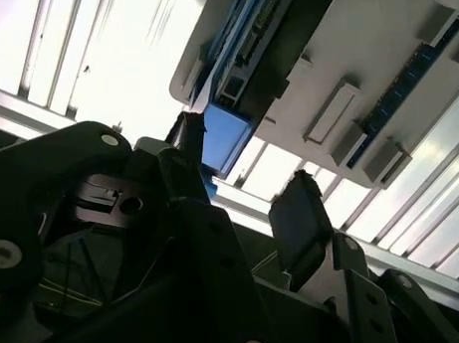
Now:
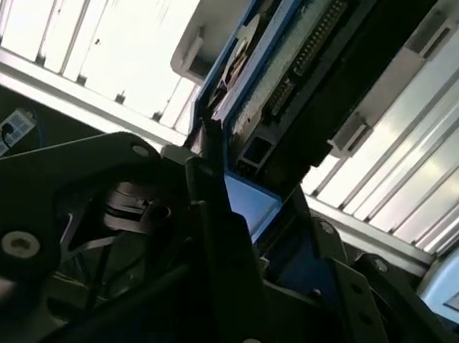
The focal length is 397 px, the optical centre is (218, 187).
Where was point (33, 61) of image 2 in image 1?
[15, 94]
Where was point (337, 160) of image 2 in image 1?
[367, 191]
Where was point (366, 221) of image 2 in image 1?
[405, 256]
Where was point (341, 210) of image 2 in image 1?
[374, 244]
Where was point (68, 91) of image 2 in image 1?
[55, 126]
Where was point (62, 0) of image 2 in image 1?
[43, 24]
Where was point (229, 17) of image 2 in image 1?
hidden
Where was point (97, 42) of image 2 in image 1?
[86, 69]
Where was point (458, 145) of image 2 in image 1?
out of view
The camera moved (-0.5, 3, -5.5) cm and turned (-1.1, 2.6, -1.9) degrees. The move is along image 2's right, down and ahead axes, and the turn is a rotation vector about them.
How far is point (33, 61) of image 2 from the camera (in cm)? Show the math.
Same point in image 1: (15, 94)
Lens distortion: small
Corrected for the turn = (15, 94) rotated by (1.1, -2.6, 1.9) degrees = (-6, 76)
Parallax in x = -6 - 33 = -39 px
Pixels from centre = -6 - 218 = -224 px
Depth = (focal length × move right - pixels from centre × move ahead) / parallax = (397 × (-0.5) - (-224) × (-5.5)) / (-39) = (-198.5 - 1232) / (-39) = -1430.5 / (-39) = 36.7 cm
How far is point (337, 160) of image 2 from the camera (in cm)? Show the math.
Same point in image 1: (367, 191)
Lens distortion: small
Corrected for the turn = (367, 191) rotated by (1.1, -2.6, 1.9) degrees = (347, 188)
Parallax in y = 188 - 160 = 28 px
Pixels from centre = 188 - 187 = 1 px
Depth = (focal length × move down - pixels from centre × move ahead) / parallax = (397 × 3 - 1 × (-5.5)) / 28 = (1191 - (-5.5)) / 28 = 1196.5 / 28 = 42.7 cm
